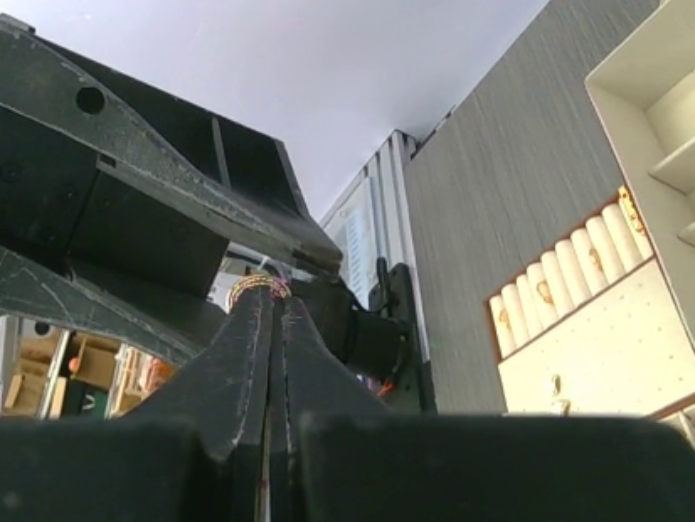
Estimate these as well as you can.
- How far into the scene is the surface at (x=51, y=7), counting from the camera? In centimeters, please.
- About 68.8 cm.
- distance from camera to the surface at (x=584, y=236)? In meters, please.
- About 0.488 m.
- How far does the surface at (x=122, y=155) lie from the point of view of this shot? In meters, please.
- About 0.169 m.
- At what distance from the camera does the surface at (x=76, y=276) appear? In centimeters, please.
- About 17.7 cm.
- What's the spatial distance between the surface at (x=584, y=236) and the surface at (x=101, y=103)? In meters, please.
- About 0.394 m.
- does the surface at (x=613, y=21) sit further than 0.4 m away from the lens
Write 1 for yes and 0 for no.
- 1
